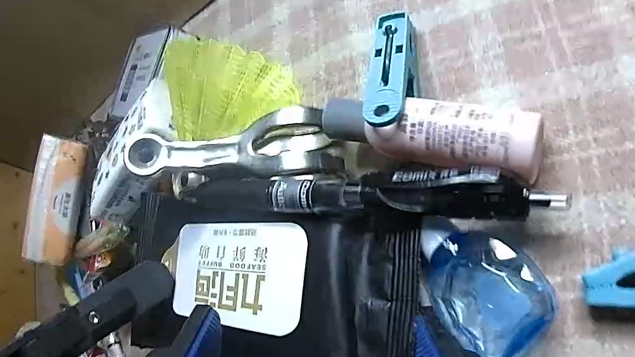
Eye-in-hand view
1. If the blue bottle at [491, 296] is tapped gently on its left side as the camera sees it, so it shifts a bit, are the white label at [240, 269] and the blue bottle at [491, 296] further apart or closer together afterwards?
further apart
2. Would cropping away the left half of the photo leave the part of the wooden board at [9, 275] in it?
no
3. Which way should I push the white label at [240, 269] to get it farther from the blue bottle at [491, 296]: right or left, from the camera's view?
left
